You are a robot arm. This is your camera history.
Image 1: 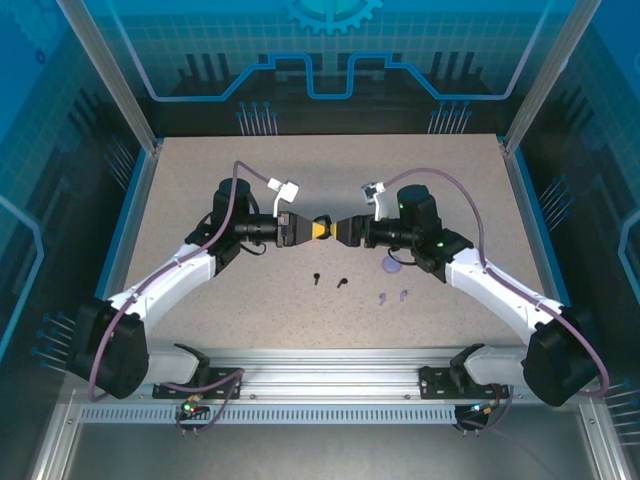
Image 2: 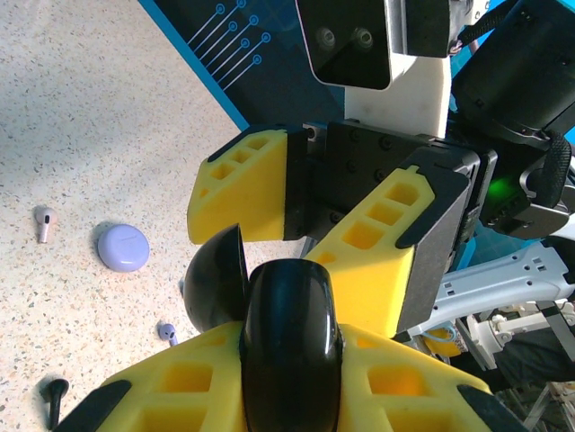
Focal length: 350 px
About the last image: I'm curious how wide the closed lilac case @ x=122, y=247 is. 0.048 m
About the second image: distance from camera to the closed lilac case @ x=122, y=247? 0.335 m
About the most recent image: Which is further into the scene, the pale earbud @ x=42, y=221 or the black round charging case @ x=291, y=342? The pale earbud
